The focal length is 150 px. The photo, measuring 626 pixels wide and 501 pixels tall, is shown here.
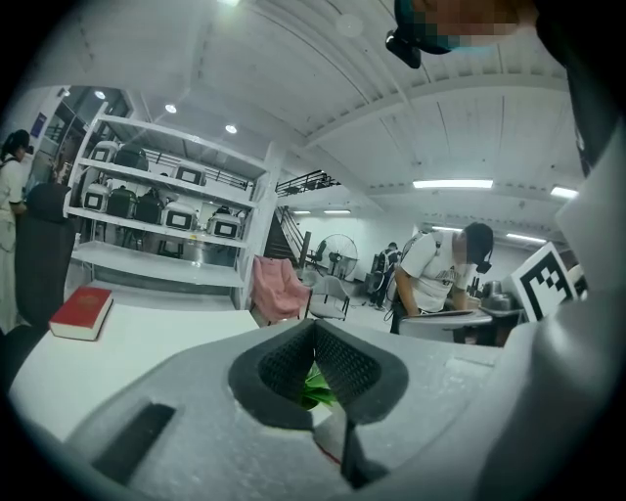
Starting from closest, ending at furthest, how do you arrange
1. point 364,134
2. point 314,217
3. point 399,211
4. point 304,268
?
1. point 364,134
2. point 399,211
3. point 304,268
4. point 314,217

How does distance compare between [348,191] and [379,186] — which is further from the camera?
[348,191]

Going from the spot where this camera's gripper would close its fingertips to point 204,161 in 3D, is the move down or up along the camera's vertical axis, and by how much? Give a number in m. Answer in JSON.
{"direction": "up", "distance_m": 1.100}

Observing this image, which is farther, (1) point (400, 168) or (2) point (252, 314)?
(1) point (400, 168)

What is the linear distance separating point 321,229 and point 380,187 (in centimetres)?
315.3

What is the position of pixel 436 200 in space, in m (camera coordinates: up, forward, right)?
(1.192, 2.981, 3.078)

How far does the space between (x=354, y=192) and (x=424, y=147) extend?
1.91 m

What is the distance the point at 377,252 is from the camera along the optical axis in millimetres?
4415

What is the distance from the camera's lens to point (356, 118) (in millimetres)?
1414

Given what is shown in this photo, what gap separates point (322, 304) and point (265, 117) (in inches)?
112.08

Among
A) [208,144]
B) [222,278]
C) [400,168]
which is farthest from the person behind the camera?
[400,168]

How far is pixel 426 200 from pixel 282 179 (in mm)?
7462

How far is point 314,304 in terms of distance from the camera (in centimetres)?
184.9

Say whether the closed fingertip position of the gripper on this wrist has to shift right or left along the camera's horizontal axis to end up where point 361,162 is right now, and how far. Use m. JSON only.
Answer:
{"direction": "right", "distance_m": 0.941}

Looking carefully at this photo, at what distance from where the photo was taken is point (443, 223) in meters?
4.06

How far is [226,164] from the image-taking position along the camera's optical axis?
1.46m

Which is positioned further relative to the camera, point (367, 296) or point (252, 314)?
point (367, 296)

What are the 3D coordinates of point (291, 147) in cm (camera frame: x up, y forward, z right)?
(168.9, 219.4, -36.3)

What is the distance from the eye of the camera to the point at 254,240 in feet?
5.78

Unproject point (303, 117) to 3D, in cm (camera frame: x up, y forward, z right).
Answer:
(192.6, 177.5, -14.7)

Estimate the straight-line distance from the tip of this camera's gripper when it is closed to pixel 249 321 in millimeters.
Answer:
653

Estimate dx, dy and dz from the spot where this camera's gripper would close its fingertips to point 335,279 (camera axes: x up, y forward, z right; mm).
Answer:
(-399, 1952, 296)

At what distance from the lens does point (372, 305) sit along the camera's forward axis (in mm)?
3534

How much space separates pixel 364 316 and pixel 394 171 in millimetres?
3038

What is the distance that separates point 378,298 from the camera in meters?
3.60

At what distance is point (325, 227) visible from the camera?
5.99 meters

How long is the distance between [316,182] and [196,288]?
5.61 meters
